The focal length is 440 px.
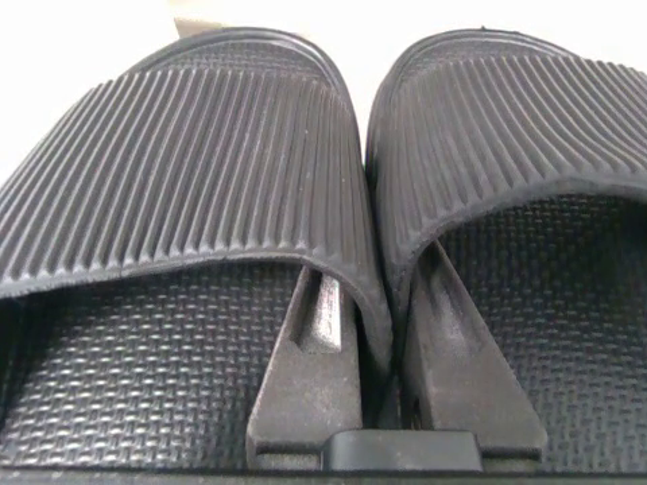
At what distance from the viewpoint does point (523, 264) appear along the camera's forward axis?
11.5 centimetres

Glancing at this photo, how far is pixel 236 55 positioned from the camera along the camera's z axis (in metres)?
0.140

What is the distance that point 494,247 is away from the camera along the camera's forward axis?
11.7 centimetres

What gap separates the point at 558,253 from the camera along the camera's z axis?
0.380 ft
